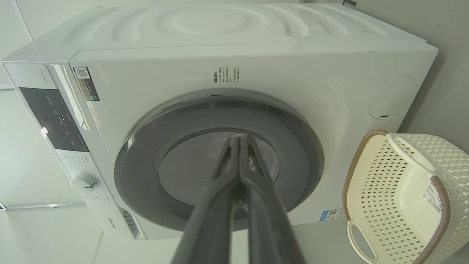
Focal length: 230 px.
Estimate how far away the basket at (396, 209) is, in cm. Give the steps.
Actual size ≈ 30.7 cm
Opposite edges: (356, 252), (456, 147)
Apparent size = √((456 - 356)² + (252 - 147)²) = 145 px
Depth = focal length · actual size / apparent size = 230 · 30.7 / 145 = 48.7 cm
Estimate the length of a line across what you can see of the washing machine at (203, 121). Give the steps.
Actual size ≈ 75.2 cm
Opposite edges: (36, 125), (403, 117)
Apparent size = √((403 - 36)² + (125 - 117)²) = 367 px
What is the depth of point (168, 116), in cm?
38.6
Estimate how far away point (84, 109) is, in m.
0.40
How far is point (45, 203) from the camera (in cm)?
128.3
